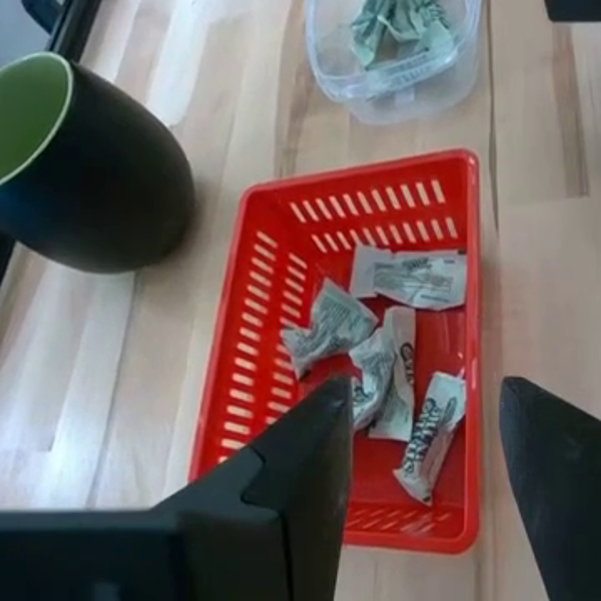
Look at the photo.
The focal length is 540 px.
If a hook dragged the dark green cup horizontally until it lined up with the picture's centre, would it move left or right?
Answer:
right
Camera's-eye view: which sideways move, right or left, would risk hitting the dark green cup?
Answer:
left
